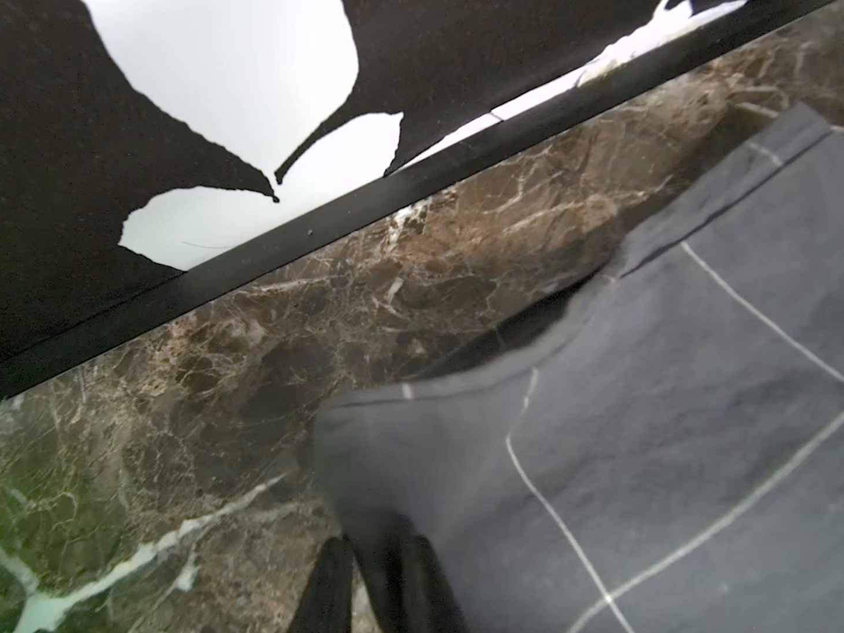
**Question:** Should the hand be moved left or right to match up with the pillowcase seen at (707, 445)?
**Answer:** right

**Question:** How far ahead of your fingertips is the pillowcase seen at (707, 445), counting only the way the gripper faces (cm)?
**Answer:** 2.3 cm

